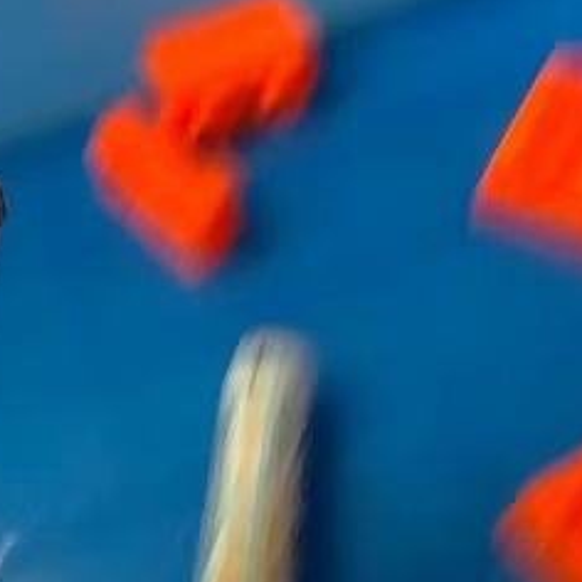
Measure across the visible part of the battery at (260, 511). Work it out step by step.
Real size ≈ 1.4 cm
Edges: (208, 504), (298, 517)
Size in pixels = sqrt((298 - 208)^2 + (517 - 504)^2) = 91 px
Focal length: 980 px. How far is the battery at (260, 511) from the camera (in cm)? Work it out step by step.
Depth = focal length * real size / size in pixels = 980 * 1.4 / 91 = 15.1 cm
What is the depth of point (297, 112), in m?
0.205
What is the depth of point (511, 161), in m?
0.177
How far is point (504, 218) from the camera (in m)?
0.178
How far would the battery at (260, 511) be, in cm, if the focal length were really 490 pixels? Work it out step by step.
Depth = focal length * real size / size in pixels = 490 * 1.4 / 91 = 7.5 cm
